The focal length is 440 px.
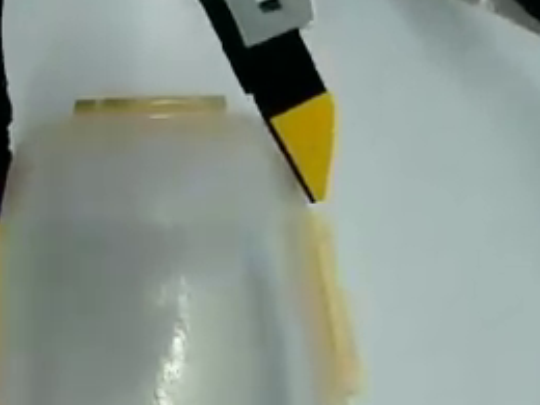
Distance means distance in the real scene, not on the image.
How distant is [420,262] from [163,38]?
250mm

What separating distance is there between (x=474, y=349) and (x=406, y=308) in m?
0.050

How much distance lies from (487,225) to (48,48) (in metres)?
0.348

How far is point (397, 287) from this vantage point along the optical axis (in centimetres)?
23.4

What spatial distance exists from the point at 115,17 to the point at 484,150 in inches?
12.83

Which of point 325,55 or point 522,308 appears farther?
point 325,55

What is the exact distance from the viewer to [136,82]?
0.958 ft

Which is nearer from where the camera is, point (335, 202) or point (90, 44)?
point (335, 202)

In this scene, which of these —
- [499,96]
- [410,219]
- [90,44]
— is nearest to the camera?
[410,219]

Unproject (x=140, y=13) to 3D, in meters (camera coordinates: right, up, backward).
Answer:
(-0.101, 0.174, -0.358)

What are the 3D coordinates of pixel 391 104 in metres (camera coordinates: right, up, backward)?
(0.099, 0.082, -0.342)

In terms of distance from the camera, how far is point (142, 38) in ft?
1.086

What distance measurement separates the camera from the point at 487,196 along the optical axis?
30.9 cm

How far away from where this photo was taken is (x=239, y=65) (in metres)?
0.113

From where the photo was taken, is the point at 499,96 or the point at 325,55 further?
the point at 499,96

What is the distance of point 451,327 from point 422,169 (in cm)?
11.6

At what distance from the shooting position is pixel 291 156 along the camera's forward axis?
0.435ft

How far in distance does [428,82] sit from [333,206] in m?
0.212

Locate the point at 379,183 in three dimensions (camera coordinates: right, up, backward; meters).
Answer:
(0.070, 0.015, -0.280)

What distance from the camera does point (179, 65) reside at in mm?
313

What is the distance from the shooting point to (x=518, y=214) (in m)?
0.309

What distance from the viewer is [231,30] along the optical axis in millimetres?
108

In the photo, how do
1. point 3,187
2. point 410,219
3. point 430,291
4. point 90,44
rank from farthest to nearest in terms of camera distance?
point 90,44
point 410,219
point 430,291
point 3,187
